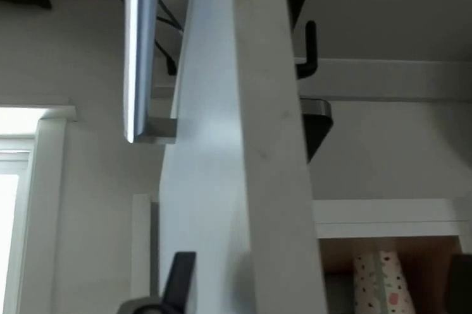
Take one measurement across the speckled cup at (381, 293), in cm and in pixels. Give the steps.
True size ≈ 6.9 cm
Opposite edges: (353, 297), (408, 290)
Size in pixels = √((408 − 353)² + (297 − 290)²) = 55 px
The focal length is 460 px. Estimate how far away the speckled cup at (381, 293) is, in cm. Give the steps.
Depth = focal length × true size / size in pixels = 460 × 6.9 / 55 = 57.7 cm
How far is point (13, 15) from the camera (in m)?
1.024
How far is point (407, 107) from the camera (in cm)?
107.6
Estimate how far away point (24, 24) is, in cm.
102.0
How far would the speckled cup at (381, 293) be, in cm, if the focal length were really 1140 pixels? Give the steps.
Depth = focal length × true size / size in pixels = 1140 × 6.9 / 55 = 143.0 cm
